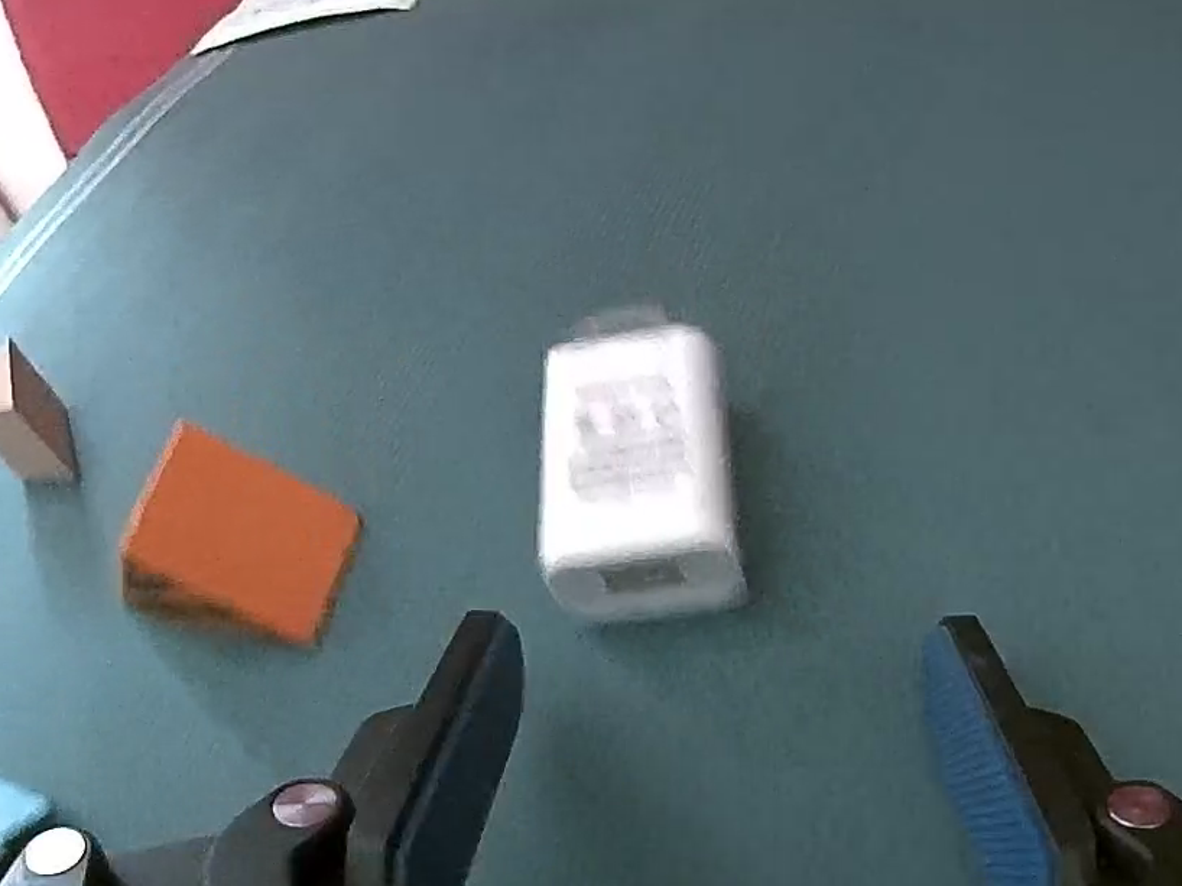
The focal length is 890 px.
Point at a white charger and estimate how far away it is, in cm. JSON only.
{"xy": [639, 484], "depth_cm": 12.8}
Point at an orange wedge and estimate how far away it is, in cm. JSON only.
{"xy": [236, 535], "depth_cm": 14.0}
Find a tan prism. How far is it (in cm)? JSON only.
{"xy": [25, 414], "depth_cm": 16.8}
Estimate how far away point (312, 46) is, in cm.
33.6
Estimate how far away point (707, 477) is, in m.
0.128
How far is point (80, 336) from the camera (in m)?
0.226
